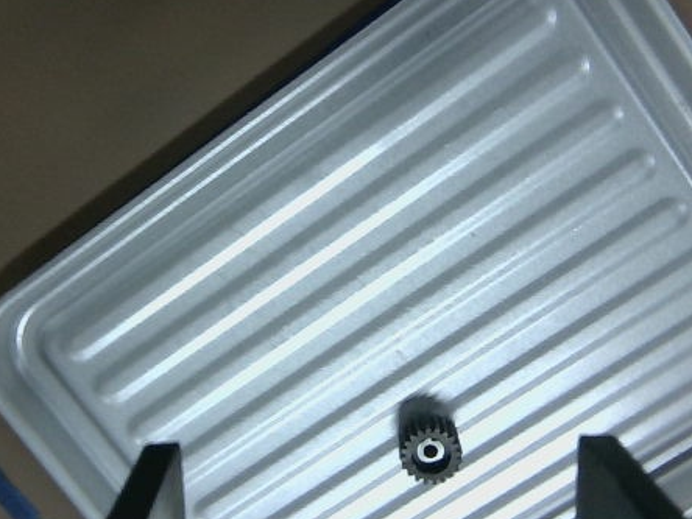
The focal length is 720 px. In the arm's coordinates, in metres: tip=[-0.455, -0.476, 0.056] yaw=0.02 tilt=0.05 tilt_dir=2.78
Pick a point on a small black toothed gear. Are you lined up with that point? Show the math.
Small black toothed gear: at (429, 435)
Where the gripper would land: (369, 339)
Gap right in the picture ≈ 0.021 m
Gap up in the picture ≈ -0.034 m
Picture right, in the arm's axes = (cos(yaw), sin(yaw)) = (cos(0.02), sin(0.02)) = (1.000, 0.020)
Picture up, in the arm's axes = (-sin(yaw), cos(yaw)) = (-0.020, 1.000)
Move = gap right × picture right + gap up × picture up = 0.021 × (1.000, 0.020) + (-0.034) × (-0.020, 1.000) = (0.022, -0.034) m
Goal = tip + move = (-0.455, -0.476) + (0.022, -0.034) = (-0.433, -0.510) m
Length of the move = √(0.022² + (-0.034)²) = 0.040 m
Lined up (within 0.02 m)? 0.040 ≥ 0.02, so no
